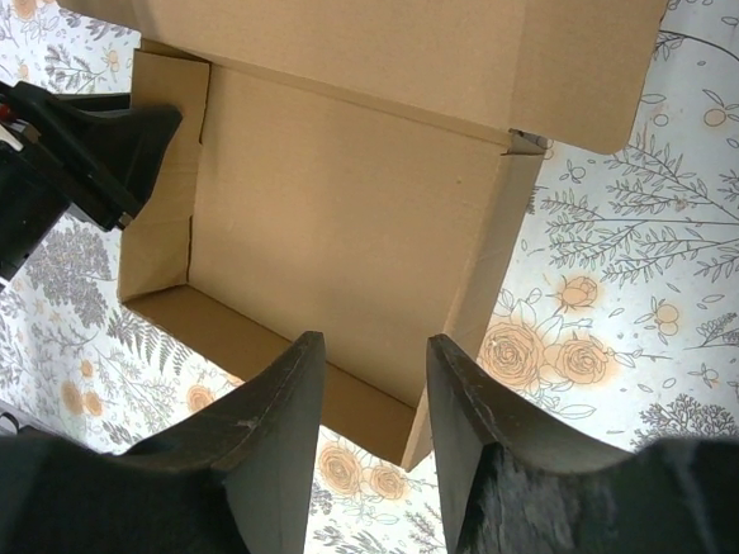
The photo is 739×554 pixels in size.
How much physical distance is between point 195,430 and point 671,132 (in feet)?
0.874

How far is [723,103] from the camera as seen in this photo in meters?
0.247

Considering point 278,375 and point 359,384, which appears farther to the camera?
point 359,384

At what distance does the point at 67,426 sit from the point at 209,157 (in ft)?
1.319

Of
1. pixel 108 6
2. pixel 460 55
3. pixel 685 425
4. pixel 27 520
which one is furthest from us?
pixel 108 6

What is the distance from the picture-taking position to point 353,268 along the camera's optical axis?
366mm

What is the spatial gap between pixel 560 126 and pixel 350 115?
6.61 inches

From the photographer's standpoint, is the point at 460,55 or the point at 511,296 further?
the point at 511,296

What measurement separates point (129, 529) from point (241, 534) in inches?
0.85

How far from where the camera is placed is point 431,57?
0.729 feet

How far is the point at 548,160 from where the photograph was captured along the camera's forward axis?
0.293 m

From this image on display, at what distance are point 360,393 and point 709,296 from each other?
0.207 meters

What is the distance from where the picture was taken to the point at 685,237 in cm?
26.7

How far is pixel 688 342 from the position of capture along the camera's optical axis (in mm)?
275

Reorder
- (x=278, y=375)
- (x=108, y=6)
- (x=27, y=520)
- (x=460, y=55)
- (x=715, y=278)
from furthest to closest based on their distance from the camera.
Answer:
1. (x=108, y=6)
2. (x=715, y=278)
3. (x=460, y=55)
4. (x=278, y=375)
5. (x=27, y=520)

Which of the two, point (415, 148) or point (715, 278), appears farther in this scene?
point (415, 148)

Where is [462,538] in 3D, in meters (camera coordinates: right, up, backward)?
(0.015, -0.042, -0.087)

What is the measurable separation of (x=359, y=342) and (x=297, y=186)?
11.4 cm

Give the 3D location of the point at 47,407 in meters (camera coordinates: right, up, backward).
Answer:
(-0.375, -0.152, -0.640)

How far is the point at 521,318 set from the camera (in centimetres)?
31.9

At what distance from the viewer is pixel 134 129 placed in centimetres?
34.4

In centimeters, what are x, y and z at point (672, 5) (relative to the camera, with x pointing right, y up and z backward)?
(14.1, 12.7, -25.0)

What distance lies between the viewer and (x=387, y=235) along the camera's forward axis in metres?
0.348
